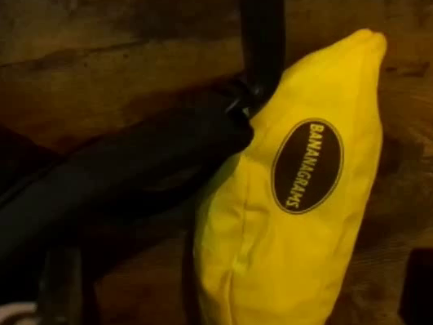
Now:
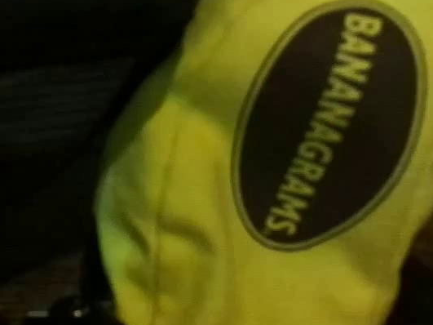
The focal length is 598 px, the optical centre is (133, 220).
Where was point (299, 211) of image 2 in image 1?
[299, 197]
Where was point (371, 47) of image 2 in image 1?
[320, 136]
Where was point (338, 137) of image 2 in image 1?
[312, 169]
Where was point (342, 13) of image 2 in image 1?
[308, 123]
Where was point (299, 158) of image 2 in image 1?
[298, 177]
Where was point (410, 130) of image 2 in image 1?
[339, 165]
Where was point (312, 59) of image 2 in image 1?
[300, 141]
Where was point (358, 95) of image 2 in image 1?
[318, 154]
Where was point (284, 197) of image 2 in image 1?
[293, 192]
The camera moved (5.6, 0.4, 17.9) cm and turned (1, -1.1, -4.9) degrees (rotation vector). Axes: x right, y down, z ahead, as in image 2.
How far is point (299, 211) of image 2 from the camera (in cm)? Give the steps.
Match in image 1: (299, 197)
Lens distortion: small
Without the rotation = (299, 197) rotated by (-1, 1.1, 4.9) degrees = (312, 222)
Shift in x = 312 - 299 = 13 px
Pixels from centre = 312 - 133 = 179 px
Depth = (focal length * move right - pixels from centre * move ahead) / shift = (598 * 5.6 - 179 * 17.9) / 13 = (3348.8 - 3204.1) / 13 = 144.7 / 13 = 11.1 cm
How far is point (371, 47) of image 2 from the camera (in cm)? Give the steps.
Match in image 1: (320, 136)
Lens distortion: small
Without the rotation = (320, 136) rotated by (-1, 1.1, 4.9) degrees = (338, 163)
Shift in y = 163 - 47 = 116 px
Pixels from centre = 163 - 220 = -57 px
Depth = (focal length * move down - pixels from centre * move ahead) / shift = (598 * 0.4 - (-57) * 17.9) / 116 = (239.2 - (-1020.3)) / 116 = 1259.5 / 116 = 10.9 cm
